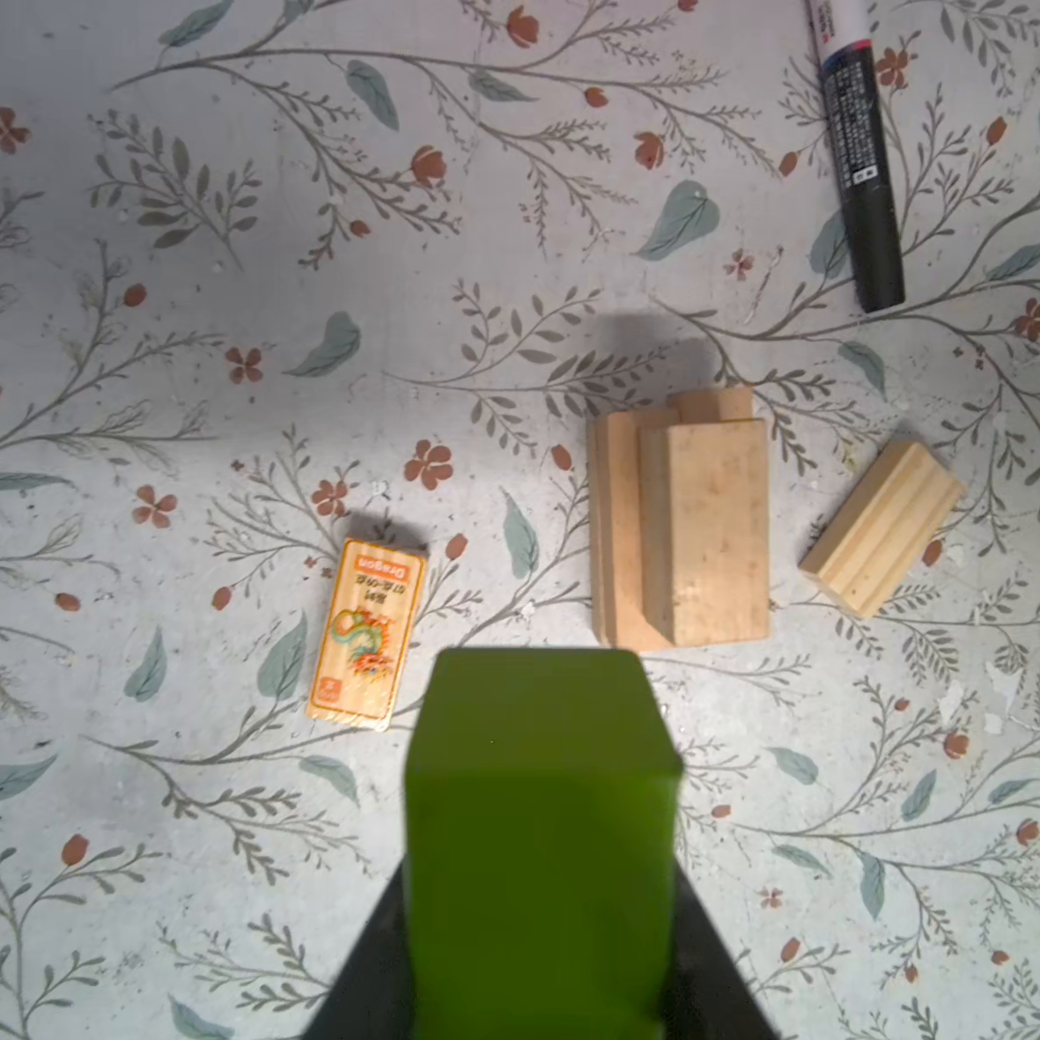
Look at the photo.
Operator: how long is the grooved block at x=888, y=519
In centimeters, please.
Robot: approximately 6.2 centimeters
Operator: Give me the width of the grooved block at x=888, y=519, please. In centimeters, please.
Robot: approximately 3.4 centimeters
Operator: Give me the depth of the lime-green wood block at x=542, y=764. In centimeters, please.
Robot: approximately 6.3 centimeters
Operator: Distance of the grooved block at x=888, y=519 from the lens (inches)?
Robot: approximately 8.8 inches
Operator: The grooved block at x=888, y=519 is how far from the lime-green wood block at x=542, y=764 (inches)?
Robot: approximately 8.3 inches
